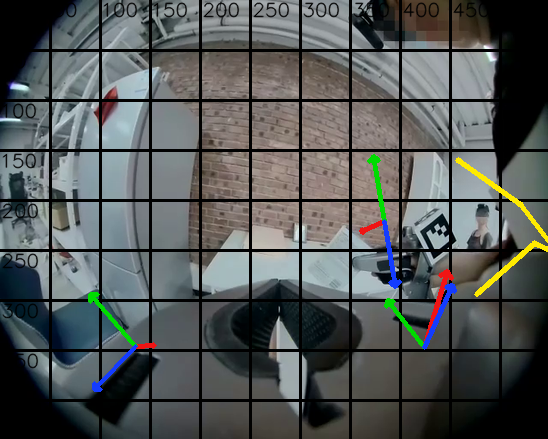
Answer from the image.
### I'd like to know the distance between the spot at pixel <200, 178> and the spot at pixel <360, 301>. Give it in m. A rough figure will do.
1.06

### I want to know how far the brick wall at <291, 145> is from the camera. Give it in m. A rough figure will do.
0.88

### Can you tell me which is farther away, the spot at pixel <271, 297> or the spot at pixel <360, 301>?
spot at pixel <271, 297>

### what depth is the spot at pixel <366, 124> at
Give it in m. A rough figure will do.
0.89

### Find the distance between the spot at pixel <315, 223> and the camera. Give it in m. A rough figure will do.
1.04

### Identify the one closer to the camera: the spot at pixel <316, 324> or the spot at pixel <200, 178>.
spot at pixel <316, 324>

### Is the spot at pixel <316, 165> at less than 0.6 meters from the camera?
No.

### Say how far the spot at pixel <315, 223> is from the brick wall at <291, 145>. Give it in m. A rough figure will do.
0.64

